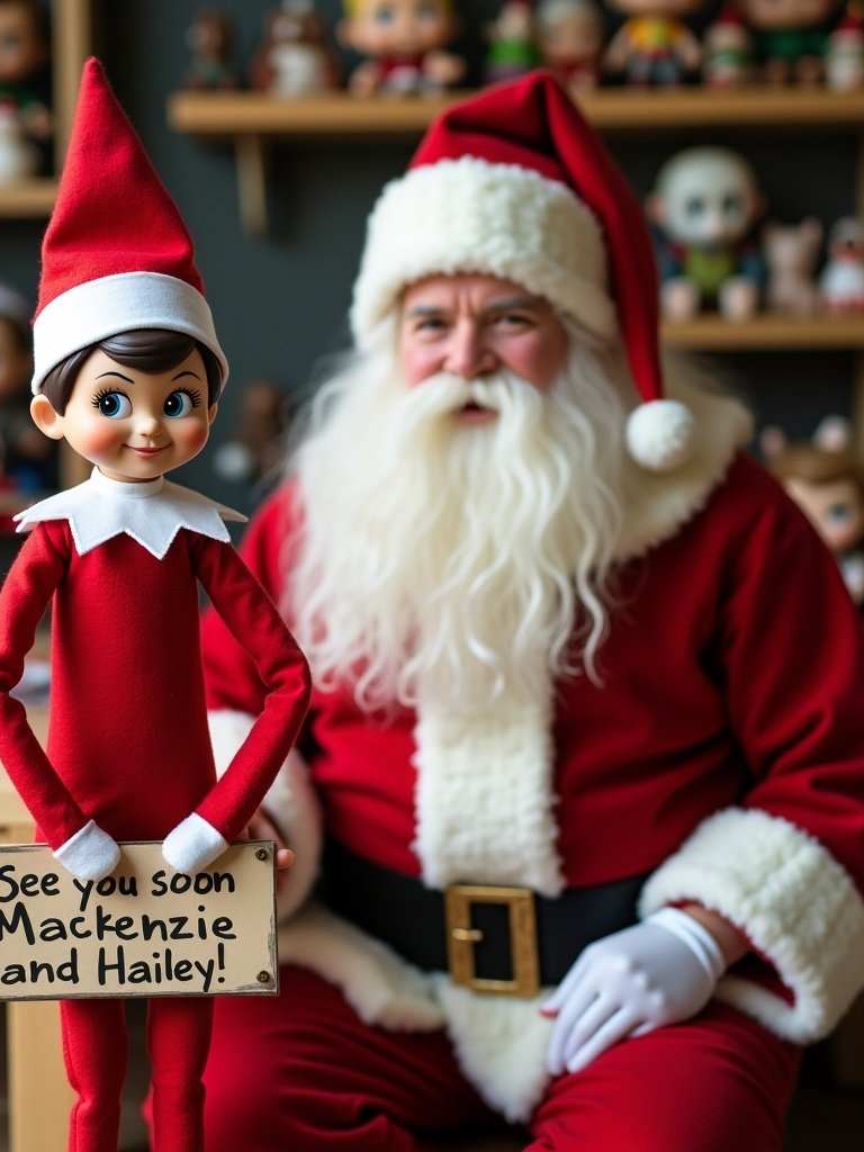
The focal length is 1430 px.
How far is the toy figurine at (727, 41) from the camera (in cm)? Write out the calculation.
Opposite edges: (726, 4), (726, 87)
True span ≈ 11.9 cm
Apparent span = 87 − 4 = 83 px
Depth = focal length × true span ÷ apparent span = 1430 × 11.9 ÷ 83 = 205.0 cm
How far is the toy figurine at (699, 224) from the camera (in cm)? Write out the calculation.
Opposite edges: (704, 147), (707, 314)
True span ≈ 24.5 cm
Apparent span = √((707 − 704)² + (314 − 147)²) = 167 px
Depth = focal length × true span ÷ apparent span = 1430 × 24.5 ÷ 167 = 209.8 cm
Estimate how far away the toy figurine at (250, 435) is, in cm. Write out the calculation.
Opposite edges: (278, 384), (232, 484)
True span ≈ 16.9 cm
Apparent span = √((278 − 232)² + (484 − 384)²) = 110 px
Depth = focal length × true span ÷ apparent span = 1430 × 16.9 ÷ 110 = 219.7 cm
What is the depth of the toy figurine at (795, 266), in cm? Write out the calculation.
Opposite edges: (793, 224), (793, 315)
True span ≈ 13.4 cm
Apparent span = 315 − 224 = 91 px
Depth = focal length × true span ÷ apparent span = 1430 × 13.4 ÷ 91 = 210.6 cm
